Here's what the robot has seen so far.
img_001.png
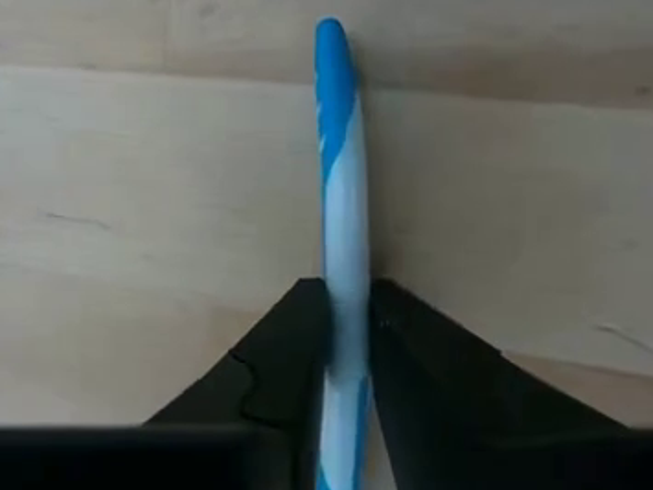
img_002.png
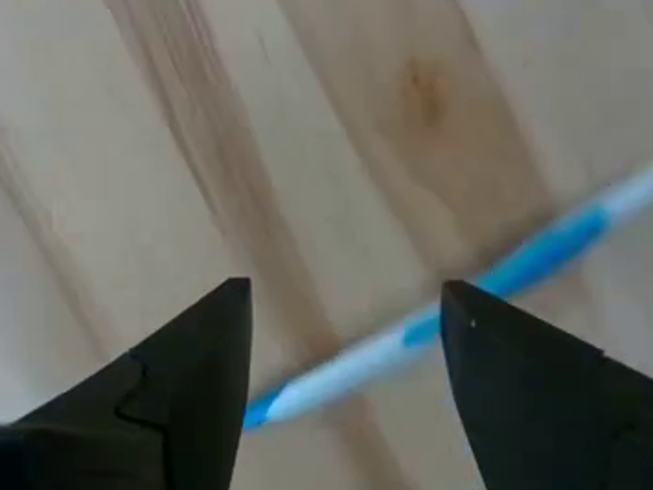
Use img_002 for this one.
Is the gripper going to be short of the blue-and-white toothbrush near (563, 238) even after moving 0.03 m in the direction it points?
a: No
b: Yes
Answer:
b
